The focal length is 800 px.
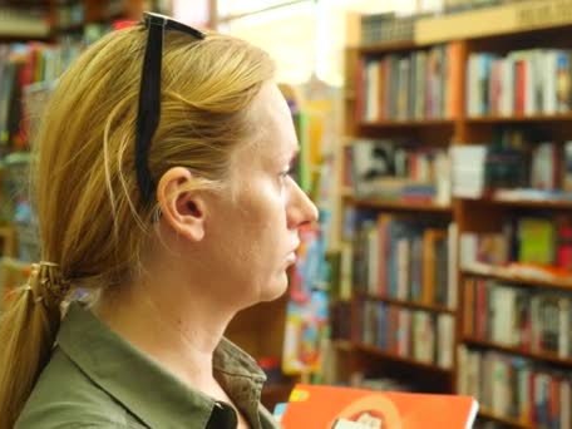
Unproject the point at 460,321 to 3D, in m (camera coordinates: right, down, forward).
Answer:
(0.89, 0.54, 4.07)

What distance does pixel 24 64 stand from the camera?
326 centimetres

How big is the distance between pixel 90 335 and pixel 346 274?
3.99 m

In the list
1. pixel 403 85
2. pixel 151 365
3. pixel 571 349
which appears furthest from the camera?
pixel 403 85

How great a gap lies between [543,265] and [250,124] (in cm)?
320

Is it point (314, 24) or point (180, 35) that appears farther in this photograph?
point (314, 24)

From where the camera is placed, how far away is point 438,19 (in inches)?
163

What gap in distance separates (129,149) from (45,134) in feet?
0.40

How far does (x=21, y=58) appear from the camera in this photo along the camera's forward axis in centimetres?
328

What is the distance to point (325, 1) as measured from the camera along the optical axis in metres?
5.10

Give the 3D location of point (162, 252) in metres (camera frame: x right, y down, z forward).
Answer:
(-0.13, 0.04, 0.83)

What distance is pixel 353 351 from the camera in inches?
185

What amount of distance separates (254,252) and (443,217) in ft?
12.3

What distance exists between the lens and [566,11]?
136 inches

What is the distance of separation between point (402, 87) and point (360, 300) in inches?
49.0

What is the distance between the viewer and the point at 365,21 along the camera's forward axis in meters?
4.66

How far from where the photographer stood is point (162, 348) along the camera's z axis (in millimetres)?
843

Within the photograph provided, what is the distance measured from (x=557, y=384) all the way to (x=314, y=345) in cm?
172

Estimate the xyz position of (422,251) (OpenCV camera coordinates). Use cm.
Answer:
(72, 20, 427)

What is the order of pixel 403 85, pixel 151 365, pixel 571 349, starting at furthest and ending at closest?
pixel 403 85
pixel 571 349
pixel 151 365

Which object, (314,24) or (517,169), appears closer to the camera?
(517,169)

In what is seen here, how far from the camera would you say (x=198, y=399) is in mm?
810
